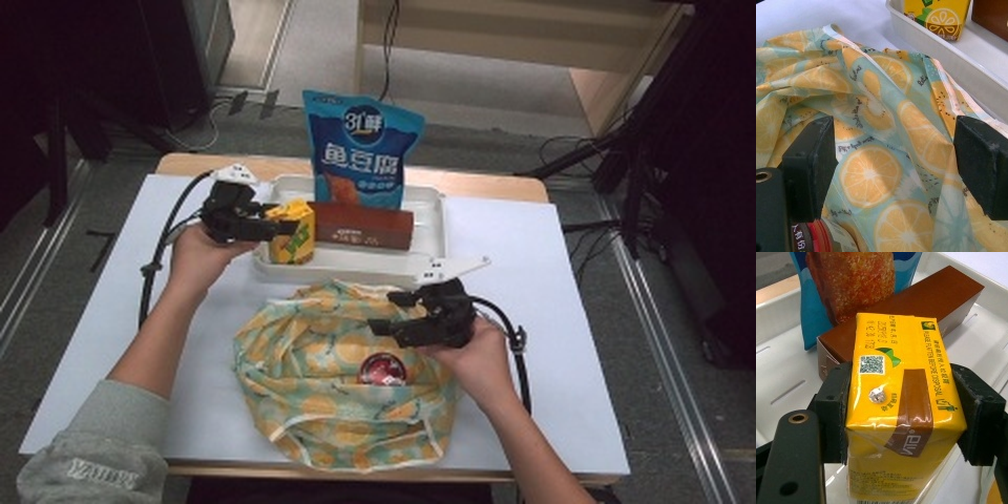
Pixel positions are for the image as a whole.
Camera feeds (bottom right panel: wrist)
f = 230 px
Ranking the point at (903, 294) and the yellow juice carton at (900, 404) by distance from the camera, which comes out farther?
the point at (903, 294)
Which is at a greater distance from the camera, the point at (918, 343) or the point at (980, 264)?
the point at (980, 264)
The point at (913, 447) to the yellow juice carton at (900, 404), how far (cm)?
1.6 cm
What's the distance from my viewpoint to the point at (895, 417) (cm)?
7.4 cm
